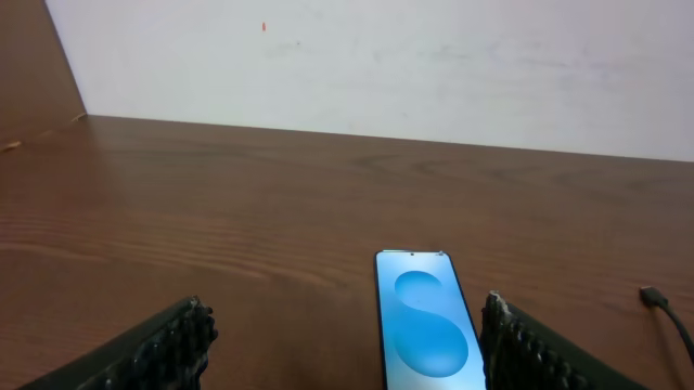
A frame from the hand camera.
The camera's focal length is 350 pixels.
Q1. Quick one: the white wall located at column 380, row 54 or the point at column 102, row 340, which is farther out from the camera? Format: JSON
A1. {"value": "white wall located at column 380, row 54"}

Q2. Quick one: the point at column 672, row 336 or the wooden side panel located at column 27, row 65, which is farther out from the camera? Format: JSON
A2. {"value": "wooden side panel located at column 27, row 65"}

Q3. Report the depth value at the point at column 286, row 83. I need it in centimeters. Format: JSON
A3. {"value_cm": 57.5}

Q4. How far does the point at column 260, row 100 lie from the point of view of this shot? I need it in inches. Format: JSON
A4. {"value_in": 23.4}

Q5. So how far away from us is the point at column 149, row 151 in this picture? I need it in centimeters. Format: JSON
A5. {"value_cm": 53.4}

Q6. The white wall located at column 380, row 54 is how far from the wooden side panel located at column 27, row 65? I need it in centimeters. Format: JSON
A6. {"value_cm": 54.2}

